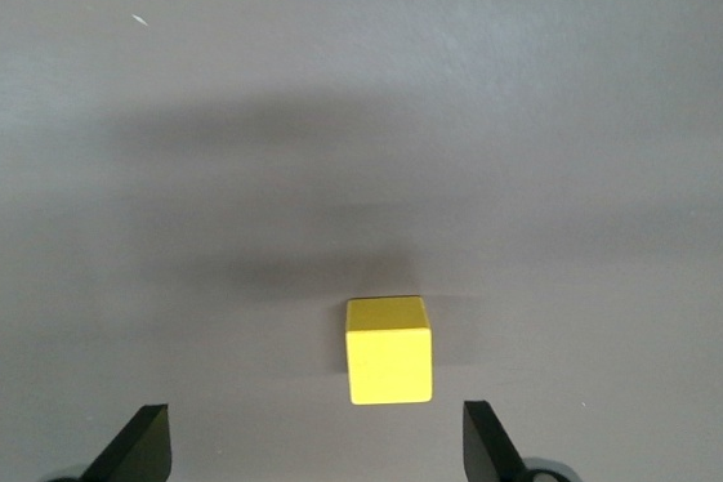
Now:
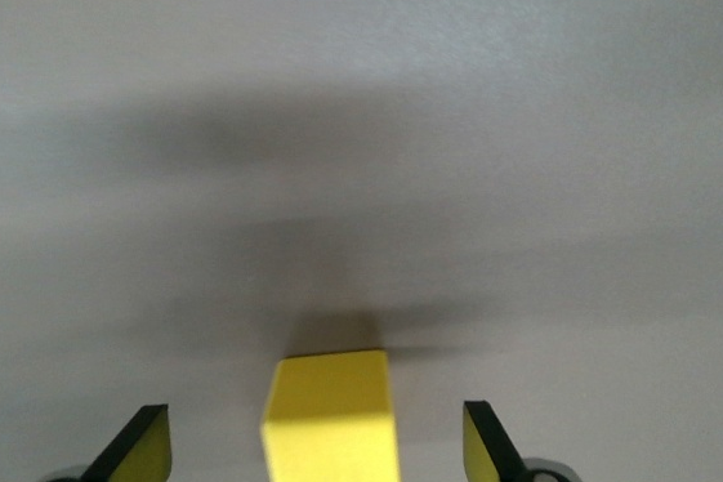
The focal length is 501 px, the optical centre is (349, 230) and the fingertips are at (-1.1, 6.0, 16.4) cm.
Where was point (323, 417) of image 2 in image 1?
[384, 330]
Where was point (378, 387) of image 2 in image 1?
[420, 315]
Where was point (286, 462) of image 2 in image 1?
[358, 359]
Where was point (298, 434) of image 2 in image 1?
[367, 340]
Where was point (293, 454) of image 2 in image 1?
[362, 354]
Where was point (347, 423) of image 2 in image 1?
[400, 334]
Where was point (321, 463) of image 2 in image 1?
[381, 360]
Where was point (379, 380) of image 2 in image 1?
[419, 312]
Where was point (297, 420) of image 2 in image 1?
[367, 331]
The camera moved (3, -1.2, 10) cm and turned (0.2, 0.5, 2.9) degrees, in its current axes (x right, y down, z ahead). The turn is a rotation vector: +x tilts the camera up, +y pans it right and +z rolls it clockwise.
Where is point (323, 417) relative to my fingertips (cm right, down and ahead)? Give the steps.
Match in image 1: (384, 330)
Lens distortion: small
With the camera's turn undone = (384, 330) rotated by (-0.2, -0.5, -2.9) degrees = (385, 330)
Parallax in y = 330 − 417 = -87 px
Pixels from centre = 330 − 230 = 100 px
Depth = (focal length × move down − pixels from centre × move ahead) ÷ parallax = (501 × (-1.2) − 100 × 10) ÷ (-87) = (-601.2 − 1000) ÷ (-87) = -1601.2 ÷ (-87) = 18.4 cm
Right of the camera = (x − centre x) × depth ÷ focal length = (323 − 349) × 18.4 ÷ 501 = -1.0 cm
Down from the camera = (y − centre y) × depth ÷ focal length = (417 − 230) × 18.4 ÷ 501 = 6.9 cm
Offset = (right, down, depth) − fingertips = (-1.0, 6.9, 18.4) − (-1.1, 6.0, 16.4) = (0.1, 0.9, 2.0) cm
Between the fingers? no
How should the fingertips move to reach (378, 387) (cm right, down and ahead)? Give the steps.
Match in image 1: (420, 315)
Lens distortion: small
With the camera's turn undone = (420, 315) rotated by (-0.2, -0.5, -2.9) degrees = (420, 313)
Parallax in y = 313 − 387 = -74 px
Pixels from centre = 313 − 230 = 83 px
Depth = (focal length × move down − pixels from centre × move ahead) ÷ parallax = (501 × (-1.2) − 83 × 10) ÷ (-74) = (-601.2 − 830) ÷ (-74) = -1431.2 ÷ (-74) = 19.3 cm
Right of the camera = (x − centre x) × depth ÷ focal length = (378 − 349) × 19.3 ÷ 501 = 1.1 cm
Down from the camera = (y − centre y) × depth ÷ focal length = (387 − 230) × 19.3 ÷ 501 = 6.0 cm
Offset = (right, down, depth) − fingertips = (1.1, 6.0, 19.3) − (-1.1, 6.0, 16.4) = (2.2, 0.0, 2.9) cm
Between the fingers? no
